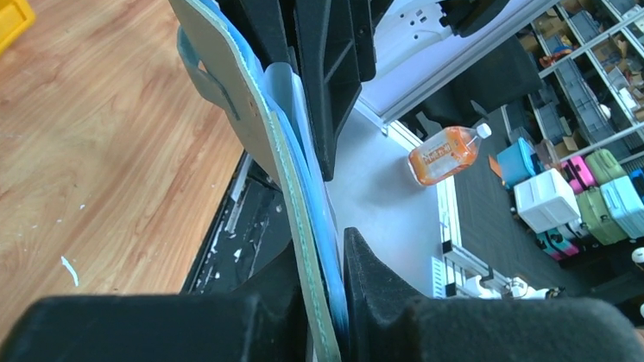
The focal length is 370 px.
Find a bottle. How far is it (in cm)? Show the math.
Pixel: (444, 155)
Edge pixels: (413, 174), (489, 127)
Apparent size = sqrt((489 - 413)^2 + (174 - 127)^2) = 89 px
Physical size: about 20.4 cm
Distance = focal length * physical size / apparent size = 370 * 20.4 / 89 = 84.8 cm
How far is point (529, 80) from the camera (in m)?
2.361
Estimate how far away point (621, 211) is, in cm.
345.8
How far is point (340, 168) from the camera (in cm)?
75.3
